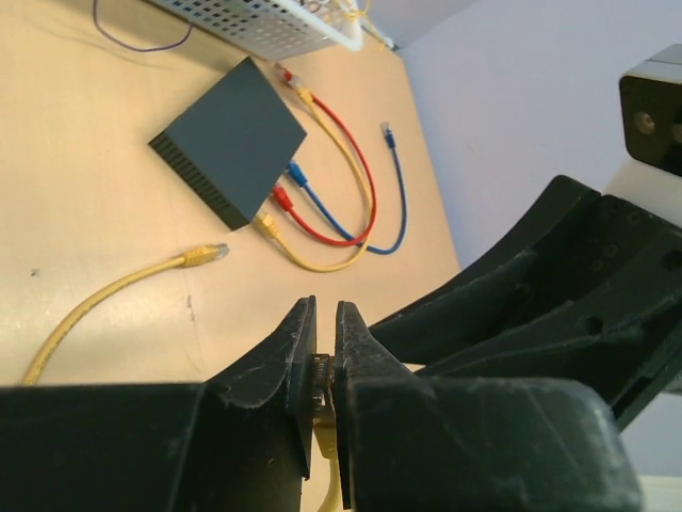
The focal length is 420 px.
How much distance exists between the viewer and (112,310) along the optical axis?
0.896 ft

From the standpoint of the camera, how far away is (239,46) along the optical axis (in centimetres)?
44.0

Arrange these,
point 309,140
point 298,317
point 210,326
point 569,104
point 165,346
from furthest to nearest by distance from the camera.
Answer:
1. point 569,104
2. point 309,140
3. point 210,326
4. point 165,346
5. point 298,317

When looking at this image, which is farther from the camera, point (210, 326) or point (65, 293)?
point (210, 326)

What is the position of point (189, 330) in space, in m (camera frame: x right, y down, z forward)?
(-0.117, 0.051, 0.314)

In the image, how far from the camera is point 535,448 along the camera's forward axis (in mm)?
30

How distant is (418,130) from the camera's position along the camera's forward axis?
825 millimetres

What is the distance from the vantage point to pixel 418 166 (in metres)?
0.77

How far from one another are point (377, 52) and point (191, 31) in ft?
1.50

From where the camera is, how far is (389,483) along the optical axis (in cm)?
2.9

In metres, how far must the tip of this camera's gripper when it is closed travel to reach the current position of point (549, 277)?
0.11

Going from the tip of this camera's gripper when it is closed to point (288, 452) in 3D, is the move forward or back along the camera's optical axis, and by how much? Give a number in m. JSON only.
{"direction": "back", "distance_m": 0.079}

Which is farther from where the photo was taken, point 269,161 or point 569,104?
point 569,104

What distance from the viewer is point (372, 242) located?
0.57 m

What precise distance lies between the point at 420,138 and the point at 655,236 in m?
0.72

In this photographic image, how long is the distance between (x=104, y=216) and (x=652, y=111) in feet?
1.02

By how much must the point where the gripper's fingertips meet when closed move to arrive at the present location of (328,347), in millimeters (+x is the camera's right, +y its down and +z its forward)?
(-10, 72, 286)

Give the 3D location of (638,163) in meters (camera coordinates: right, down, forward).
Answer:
(0.121, -0.040, 0.170)

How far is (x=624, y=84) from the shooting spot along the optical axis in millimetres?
159

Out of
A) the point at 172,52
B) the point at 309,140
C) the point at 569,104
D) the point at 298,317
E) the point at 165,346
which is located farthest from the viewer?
the point at 569,104

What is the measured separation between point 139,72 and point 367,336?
341 millimetres

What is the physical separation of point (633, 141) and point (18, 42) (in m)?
0.36

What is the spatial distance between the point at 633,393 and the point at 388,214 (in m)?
0.48

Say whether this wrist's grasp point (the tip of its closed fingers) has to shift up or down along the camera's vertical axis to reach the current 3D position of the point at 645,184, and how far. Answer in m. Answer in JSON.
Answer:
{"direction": "up", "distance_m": 0.047}

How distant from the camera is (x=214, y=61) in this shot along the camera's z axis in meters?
0.41

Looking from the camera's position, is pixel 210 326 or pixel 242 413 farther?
pixel 210 326

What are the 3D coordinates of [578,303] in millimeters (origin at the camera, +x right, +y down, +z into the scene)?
(84, 15, 149)
